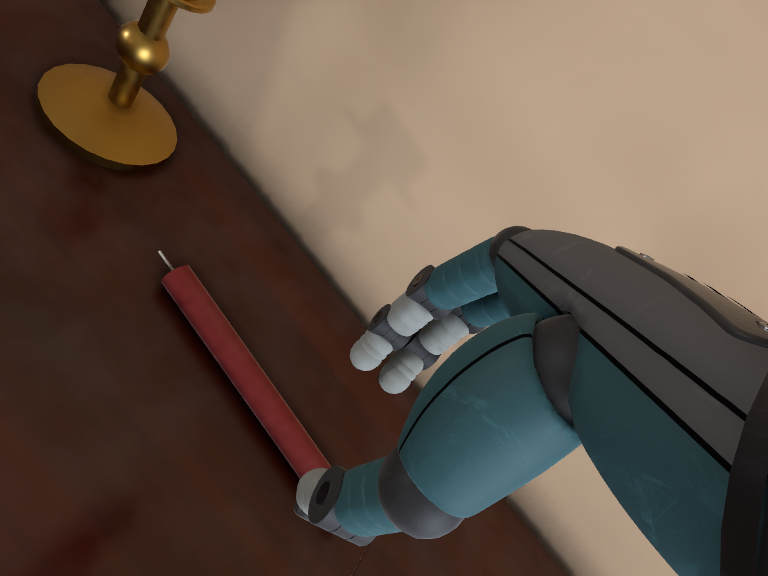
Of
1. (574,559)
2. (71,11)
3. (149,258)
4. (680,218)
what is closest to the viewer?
(680,218)

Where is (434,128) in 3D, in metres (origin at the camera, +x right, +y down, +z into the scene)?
(0.036, -0.113, 0.332)

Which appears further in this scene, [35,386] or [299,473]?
[299,473]

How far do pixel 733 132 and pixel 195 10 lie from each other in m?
0.31

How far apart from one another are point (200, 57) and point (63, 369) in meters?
0.28

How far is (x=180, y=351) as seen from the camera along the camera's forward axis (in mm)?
296

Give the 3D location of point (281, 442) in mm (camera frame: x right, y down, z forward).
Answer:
(-65, 98, 298)

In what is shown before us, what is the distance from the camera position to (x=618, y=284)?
0.246 ft

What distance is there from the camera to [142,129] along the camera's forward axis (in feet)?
1.11

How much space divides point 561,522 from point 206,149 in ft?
1.52

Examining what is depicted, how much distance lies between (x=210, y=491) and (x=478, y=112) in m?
0.29

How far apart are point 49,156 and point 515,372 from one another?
0.34 meters

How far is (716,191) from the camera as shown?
0.28m

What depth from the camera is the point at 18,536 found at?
206 millimetres

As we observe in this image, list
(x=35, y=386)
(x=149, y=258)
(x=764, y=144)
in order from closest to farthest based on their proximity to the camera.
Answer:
(x=35, y=386)
(x=764, y=144)
(x=149, y=258)

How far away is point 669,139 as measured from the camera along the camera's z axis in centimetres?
27.5

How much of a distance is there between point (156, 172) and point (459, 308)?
0.944 ft

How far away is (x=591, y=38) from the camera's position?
0.889 feet

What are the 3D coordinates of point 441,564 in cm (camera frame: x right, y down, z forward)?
(4.3, 20.8, 35.2)

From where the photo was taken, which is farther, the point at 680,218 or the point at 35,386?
the point at 680,218

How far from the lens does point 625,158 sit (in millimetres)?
289

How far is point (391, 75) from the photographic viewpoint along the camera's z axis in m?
0.33

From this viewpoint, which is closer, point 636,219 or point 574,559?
point 636,219
